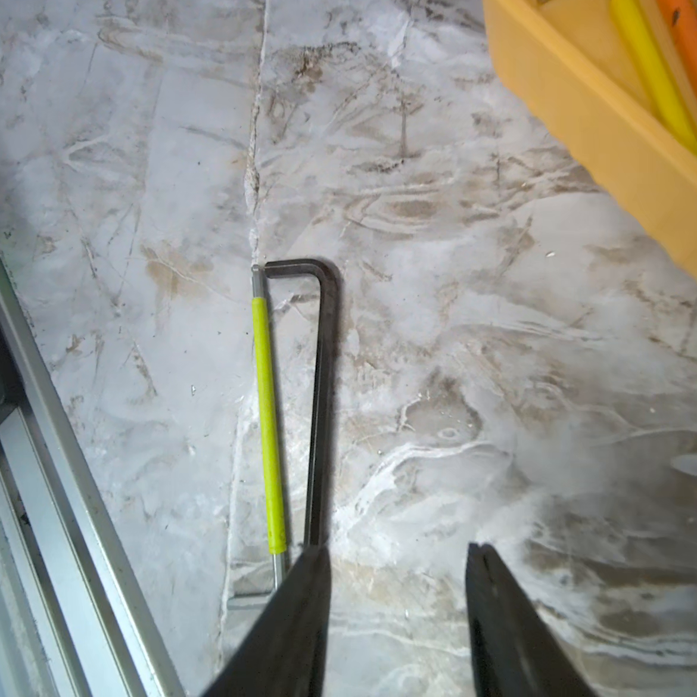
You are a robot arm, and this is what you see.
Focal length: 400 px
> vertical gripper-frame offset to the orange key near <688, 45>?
Up by 11.6 cm.
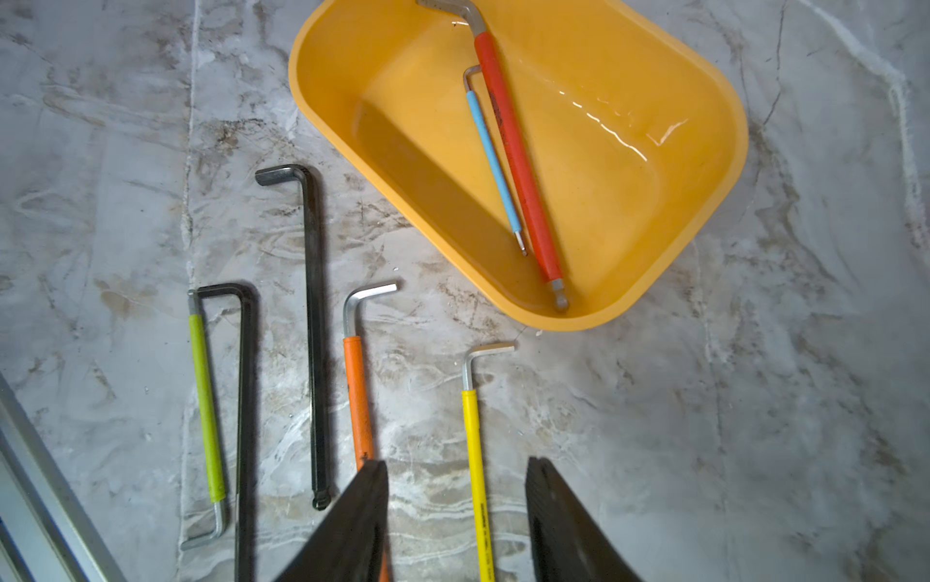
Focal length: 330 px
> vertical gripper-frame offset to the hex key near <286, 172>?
Up by 5.0 cm.
